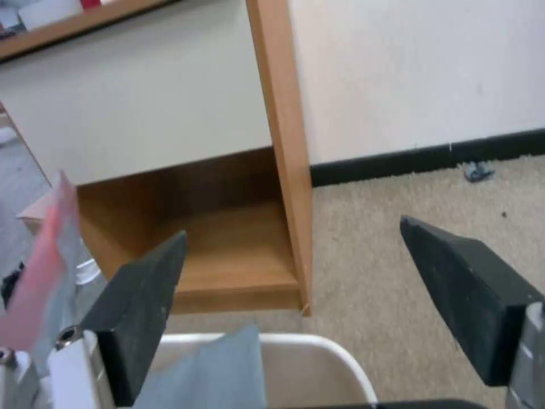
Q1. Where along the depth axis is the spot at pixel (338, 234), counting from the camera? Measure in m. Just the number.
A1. 0.656

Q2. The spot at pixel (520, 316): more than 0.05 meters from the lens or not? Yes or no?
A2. yes

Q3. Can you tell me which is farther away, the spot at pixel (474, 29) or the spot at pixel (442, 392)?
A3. spot at pixel (474, 29)

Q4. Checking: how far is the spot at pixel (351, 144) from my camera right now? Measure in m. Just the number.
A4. 0.725

